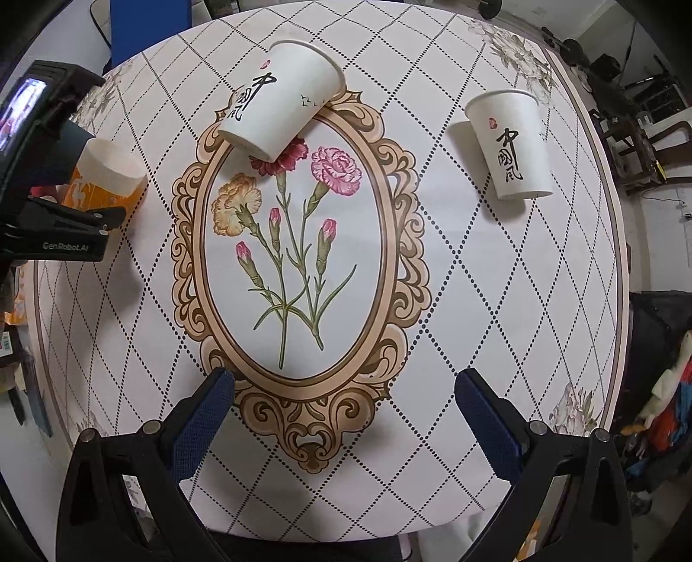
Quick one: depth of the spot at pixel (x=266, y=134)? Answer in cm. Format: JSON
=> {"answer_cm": 15.5}
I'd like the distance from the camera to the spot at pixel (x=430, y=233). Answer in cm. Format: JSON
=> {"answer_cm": 20.5}
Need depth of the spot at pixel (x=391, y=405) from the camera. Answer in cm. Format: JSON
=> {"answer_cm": 20.7}
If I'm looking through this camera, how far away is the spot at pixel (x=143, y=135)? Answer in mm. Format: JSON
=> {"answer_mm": 190}
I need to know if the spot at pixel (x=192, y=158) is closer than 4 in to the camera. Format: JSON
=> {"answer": false}
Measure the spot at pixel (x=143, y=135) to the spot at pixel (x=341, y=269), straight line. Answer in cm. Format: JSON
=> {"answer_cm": 26.8}
